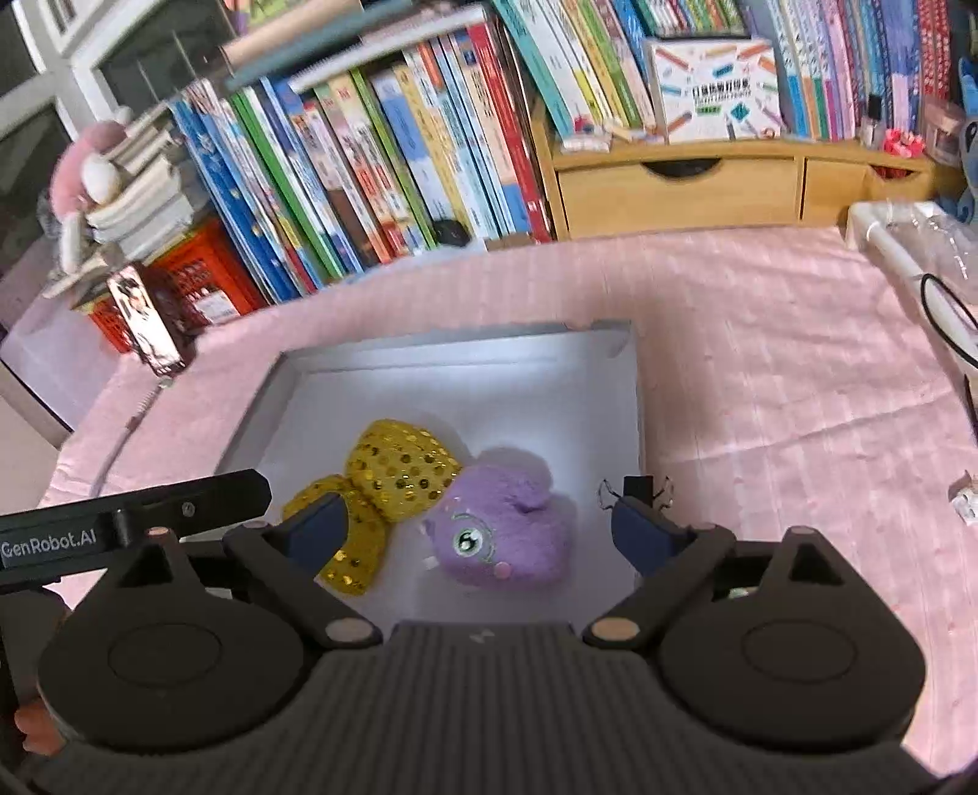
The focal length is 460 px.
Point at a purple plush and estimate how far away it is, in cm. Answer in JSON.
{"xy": [497, 531], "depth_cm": 21.6}
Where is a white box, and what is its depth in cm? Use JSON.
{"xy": [524, 395], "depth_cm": 30.9}
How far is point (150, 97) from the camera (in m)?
0.56
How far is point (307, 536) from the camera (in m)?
0.10
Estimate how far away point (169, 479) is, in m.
0.37
